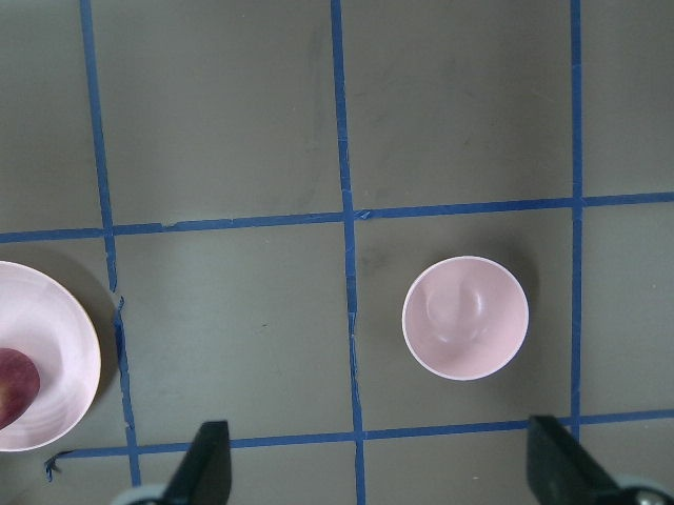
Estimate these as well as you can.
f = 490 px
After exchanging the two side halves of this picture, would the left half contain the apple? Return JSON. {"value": "no"}
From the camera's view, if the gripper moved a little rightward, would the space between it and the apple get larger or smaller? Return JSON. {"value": "larger"}
